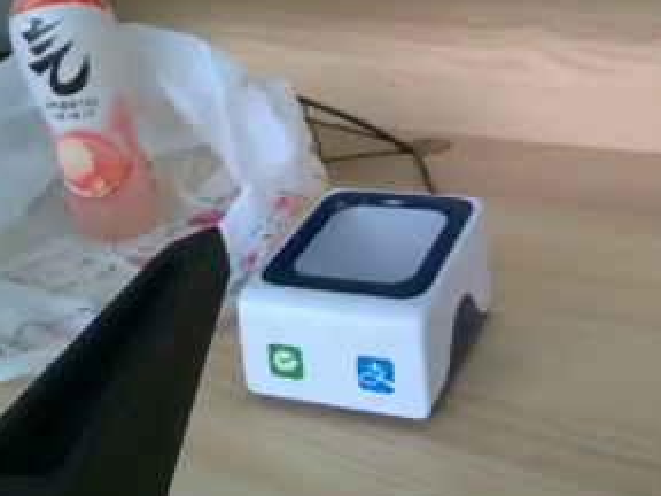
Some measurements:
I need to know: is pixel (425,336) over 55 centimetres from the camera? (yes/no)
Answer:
no
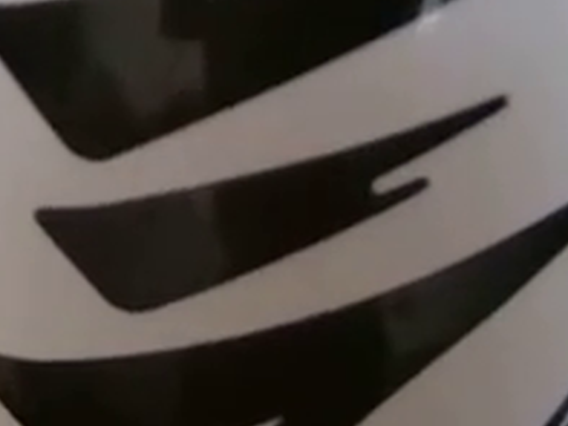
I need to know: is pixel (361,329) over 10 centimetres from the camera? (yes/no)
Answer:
no
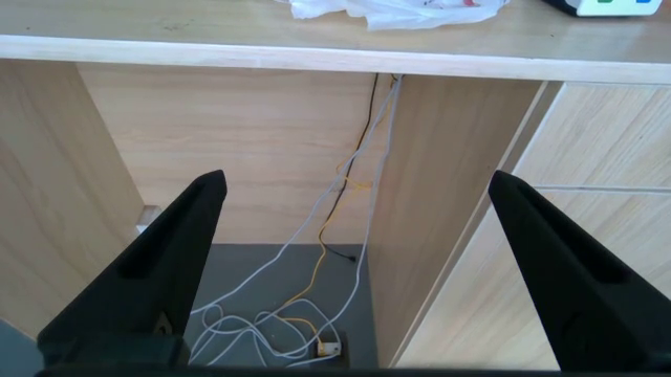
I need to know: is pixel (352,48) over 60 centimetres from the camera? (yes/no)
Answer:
no
